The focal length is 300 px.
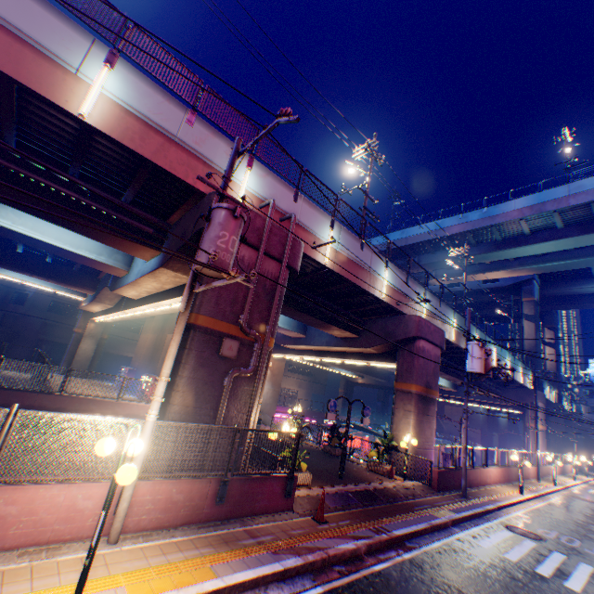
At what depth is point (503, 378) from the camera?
49.4ft

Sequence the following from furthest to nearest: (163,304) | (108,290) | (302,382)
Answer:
(302,382), (108,290), (163,304)

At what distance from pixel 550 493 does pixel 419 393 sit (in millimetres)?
15242

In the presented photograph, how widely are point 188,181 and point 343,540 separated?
11645 mm

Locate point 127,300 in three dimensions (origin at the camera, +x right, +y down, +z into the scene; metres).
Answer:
(-12.32, 0.24, 21.61)

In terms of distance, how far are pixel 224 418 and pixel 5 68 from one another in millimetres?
10746

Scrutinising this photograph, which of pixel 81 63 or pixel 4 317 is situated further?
pixel 4 317

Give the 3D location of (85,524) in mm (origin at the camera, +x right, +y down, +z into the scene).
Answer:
(-4060, 4381, 5711)

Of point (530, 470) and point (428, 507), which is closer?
point (428, 507)

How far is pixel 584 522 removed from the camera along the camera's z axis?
51.1 feet

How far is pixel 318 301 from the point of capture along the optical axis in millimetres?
18719

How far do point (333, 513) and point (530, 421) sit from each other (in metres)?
41.0

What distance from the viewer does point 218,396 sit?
933 cm

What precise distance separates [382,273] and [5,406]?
19157mm

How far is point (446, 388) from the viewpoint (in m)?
44.4

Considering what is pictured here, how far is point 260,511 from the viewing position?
824 centimetres

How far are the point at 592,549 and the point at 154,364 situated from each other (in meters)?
30.1

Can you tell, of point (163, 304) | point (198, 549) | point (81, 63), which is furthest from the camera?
point (163, 304)

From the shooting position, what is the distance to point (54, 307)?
39.9 metres

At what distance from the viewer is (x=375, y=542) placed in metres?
8.13

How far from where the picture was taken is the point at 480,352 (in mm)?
15797

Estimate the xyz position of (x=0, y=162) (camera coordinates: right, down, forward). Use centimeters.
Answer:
(-925, -418, 927)

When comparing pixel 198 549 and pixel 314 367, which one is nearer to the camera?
pixel 198 549
